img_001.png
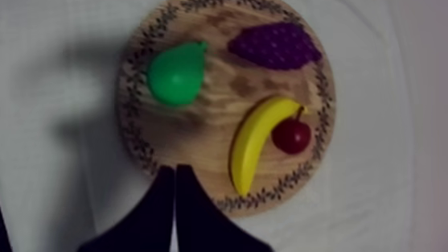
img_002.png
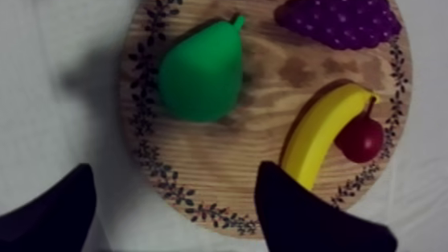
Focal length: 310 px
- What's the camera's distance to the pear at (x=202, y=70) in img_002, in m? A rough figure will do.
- Along the camera's viewing axis, the pear at (x=202, y=70) in img_002 is 0.22 m out.
